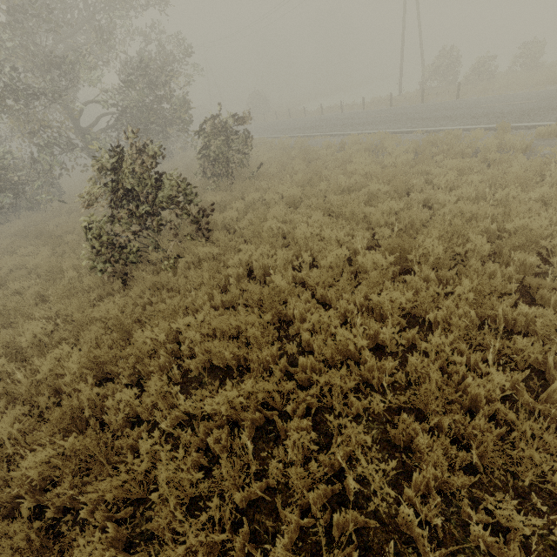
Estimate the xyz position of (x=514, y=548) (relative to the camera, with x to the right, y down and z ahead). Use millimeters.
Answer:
(1808, 2068, 2131)

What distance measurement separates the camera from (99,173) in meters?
7.15

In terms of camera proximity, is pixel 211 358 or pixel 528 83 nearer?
pixel 211 358

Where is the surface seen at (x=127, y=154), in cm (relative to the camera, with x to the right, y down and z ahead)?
(-359, -294, 661)

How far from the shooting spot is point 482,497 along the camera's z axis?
2611 millimetres

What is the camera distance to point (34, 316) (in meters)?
6.80

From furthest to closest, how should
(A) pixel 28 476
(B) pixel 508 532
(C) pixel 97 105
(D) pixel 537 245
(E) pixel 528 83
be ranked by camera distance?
1. (C) pixel 97 105
2. (E) pixel 528 83
3. (D) pixel 537 245
4. (A) pixel 28 476
5. (B) pixel 508 532

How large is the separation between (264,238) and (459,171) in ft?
20.1

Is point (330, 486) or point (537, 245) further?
point (537, 245)

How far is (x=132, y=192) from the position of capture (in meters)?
6.68

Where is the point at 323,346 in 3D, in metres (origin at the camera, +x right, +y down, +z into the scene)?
(0.66, 1.00, 4.08)

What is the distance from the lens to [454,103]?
1650cm

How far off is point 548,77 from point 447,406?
23255mm

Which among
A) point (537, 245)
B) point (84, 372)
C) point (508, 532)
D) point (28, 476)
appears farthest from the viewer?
point (537, 245)

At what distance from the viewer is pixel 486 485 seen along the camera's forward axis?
266 centimetres

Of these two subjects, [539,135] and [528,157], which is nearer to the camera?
[528,157]

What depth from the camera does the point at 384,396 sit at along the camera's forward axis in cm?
359

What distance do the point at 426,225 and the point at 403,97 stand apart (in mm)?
21786

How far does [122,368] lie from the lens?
15.1ft

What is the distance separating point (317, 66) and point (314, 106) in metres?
33.3

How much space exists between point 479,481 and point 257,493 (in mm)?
2213
